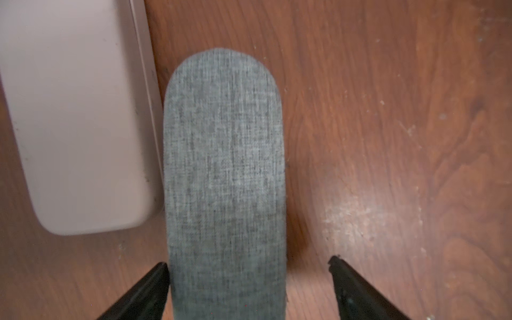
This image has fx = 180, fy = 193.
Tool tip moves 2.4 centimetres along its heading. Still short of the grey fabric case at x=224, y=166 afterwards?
no

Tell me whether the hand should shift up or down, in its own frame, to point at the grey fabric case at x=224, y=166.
up

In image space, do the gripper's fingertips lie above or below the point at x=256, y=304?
above

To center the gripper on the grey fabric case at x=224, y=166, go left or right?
left

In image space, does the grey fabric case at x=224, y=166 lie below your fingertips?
no

